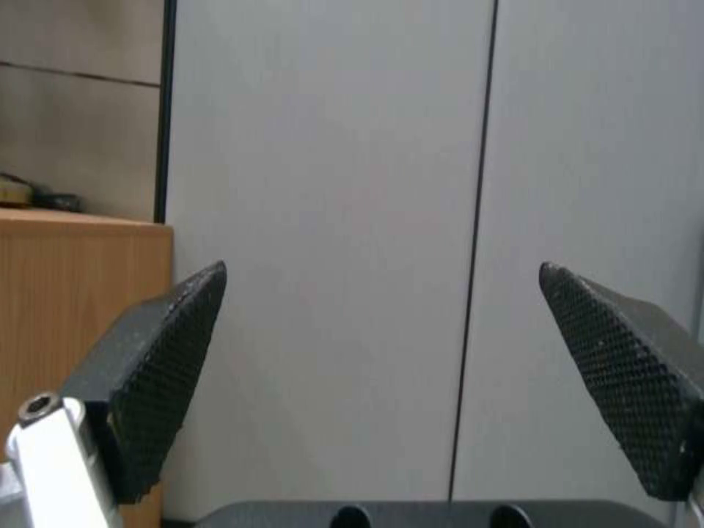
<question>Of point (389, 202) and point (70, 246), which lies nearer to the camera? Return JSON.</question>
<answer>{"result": "point (70, 246)"}</answer>
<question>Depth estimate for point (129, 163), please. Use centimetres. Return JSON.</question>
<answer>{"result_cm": 61.0}</answer>
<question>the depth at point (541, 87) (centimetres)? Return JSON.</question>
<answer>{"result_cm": 58.4}</answer>
